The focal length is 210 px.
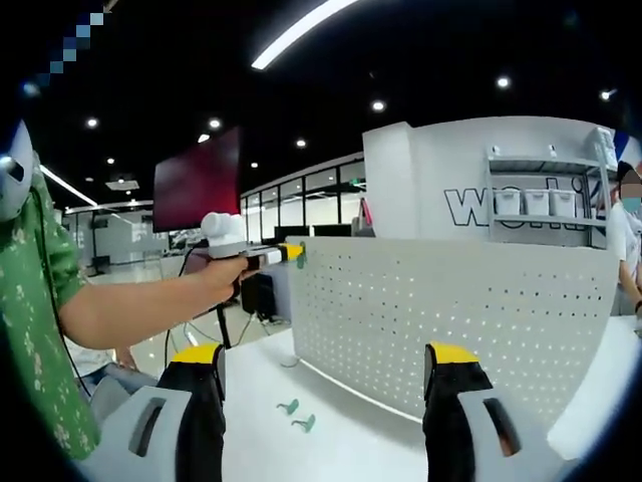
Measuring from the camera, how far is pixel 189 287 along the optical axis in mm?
276

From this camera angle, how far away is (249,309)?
9.052 ft

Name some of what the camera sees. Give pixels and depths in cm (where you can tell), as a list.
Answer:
- plate (452, 322): 26.6 cm
- white table (341, 442)

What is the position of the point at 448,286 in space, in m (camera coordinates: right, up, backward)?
(0.182, -0.056, -0.270)

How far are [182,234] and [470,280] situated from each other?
16.721ft

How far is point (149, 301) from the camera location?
221 mm

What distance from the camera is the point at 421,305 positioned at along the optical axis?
30.4 centimetres

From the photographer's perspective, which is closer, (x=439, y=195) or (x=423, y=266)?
(x=423, y=266)

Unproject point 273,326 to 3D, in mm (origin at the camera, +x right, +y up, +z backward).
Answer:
(-642, -972, -2461)

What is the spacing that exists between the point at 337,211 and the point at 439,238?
89.23 inches

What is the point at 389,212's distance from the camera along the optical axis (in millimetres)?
2637

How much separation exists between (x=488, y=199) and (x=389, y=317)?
2.496m

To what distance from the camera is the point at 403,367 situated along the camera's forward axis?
0.330 meters

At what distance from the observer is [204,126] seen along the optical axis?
2.573m

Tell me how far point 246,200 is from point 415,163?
5.236 m

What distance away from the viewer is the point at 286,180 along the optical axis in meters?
5.197

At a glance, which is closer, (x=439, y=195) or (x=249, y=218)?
(x=439, y=195)

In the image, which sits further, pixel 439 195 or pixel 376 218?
pixel 376 218
